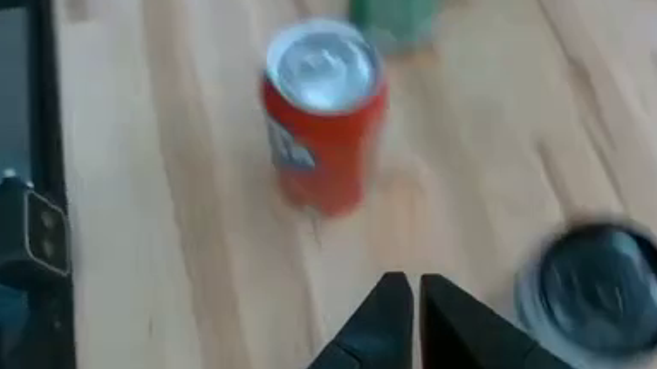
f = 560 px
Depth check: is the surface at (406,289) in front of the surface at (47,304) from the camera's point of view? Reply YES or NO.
YES
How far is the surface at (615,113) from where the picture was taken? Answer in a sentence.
That's 40.3 cm.
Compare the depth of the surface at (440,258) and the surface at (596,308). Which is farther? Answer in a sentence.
It's the surface at (440,258).
